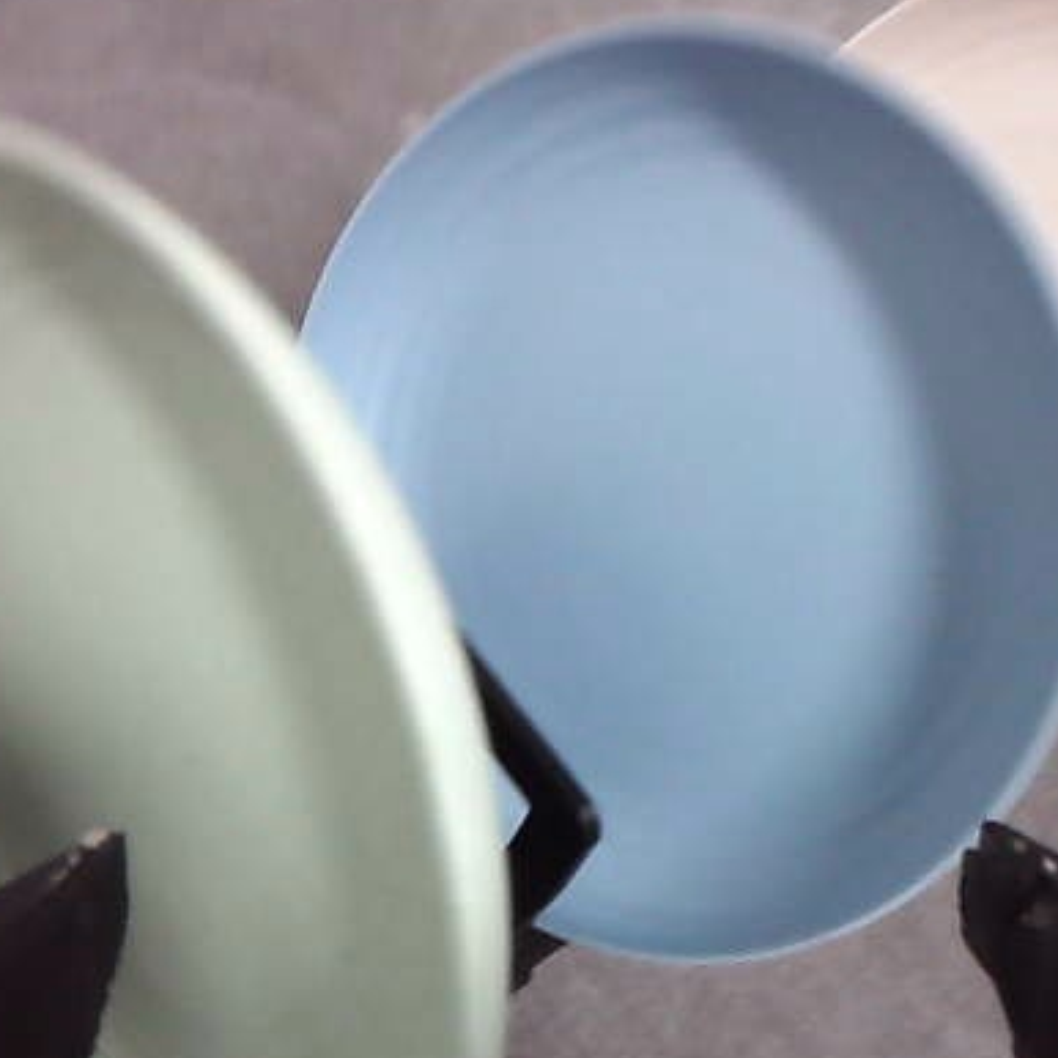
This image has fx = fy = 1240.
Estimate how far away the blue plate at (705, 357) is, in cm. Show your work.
Actual span ≈ 19.0 cm
Edge pixels: (570, 42), (914, 888)
Apparent span = √((914 − 570)² + (888 − 42)²) = 913 px
Distance from the camera = focal length × actual span ÷ apparent span = 1240 × 19.0 ÷ 913 = 25.8 cm
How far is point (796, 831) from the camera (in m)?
0.26
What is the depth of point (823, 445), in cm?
26.1
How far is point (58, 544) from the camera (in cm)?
21.9
